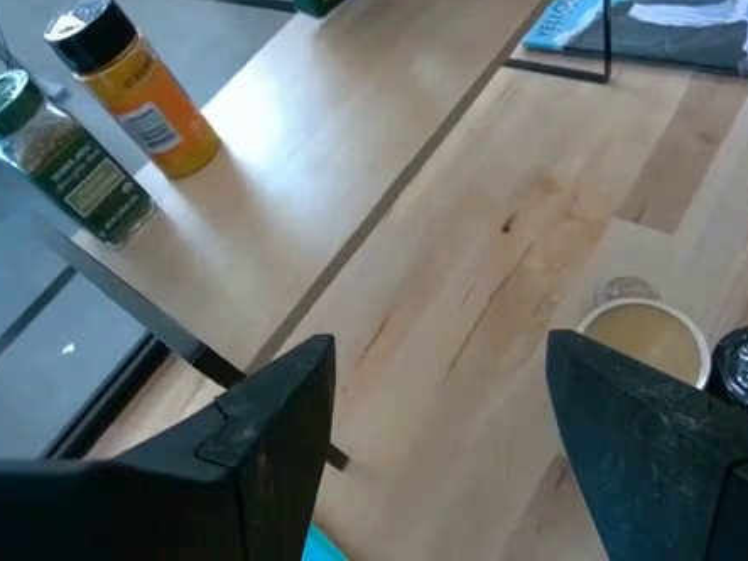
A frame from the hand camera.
What's the distance from my viewpoint to the green-lidded jar? Use a full sentence. -> Looking through the camera, the green-lidded jar is about 282 mm away.
Jaw opening for the lid at <90, 31>? Use a full sentence. -> The width across the lid at <90, 31> works out to 43 mm.
